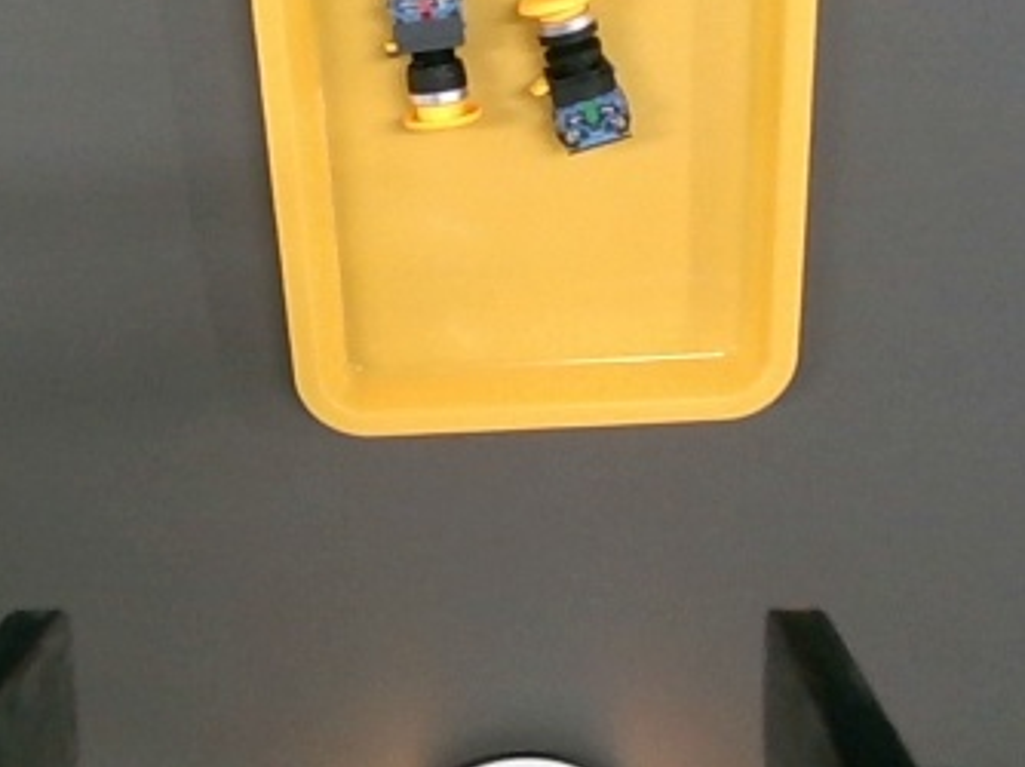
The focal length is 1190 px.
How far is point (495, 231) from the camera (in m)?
0.629
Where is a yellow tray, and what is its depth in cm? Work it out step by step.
Location: (483, 277)
Endpoints: (264, 108), (813, 83)
Span in pixels = √((813 - 264)² + (108 - 83)²) = 550 px
Physical span ≈ 26.6 cm
Distance from the camera = focal length · physical span / span in pixels = 1190 · 26.6 / 550 = 57.6 cm
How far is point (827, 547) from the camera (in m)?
0.698
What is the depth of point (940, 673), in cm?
73.0
